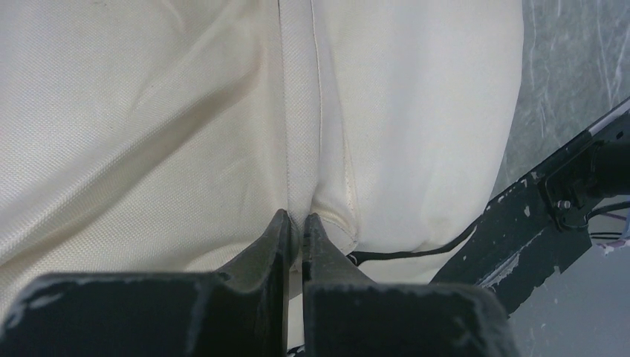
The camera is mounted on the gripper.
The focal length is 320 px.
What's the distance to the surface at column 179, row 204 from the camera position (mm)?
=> 176 millimetres
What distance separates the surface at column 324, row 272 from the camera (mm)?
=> 79 millimetres
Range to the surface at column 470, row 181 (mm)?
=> 224 millimetres
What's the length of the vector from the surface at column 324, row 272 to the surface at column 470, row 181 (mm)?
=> 182 millimetres
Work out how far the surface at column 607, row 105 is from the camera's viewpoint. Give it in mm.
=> 408 millimetres
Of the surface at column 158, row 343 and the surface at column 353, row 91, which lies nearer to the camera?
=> the surface at column 158, row 343
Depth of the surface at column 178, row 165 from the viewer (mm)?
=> 179 millimetres
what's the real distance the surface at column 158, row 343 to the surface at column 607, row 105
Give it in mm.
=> 556 millimetres
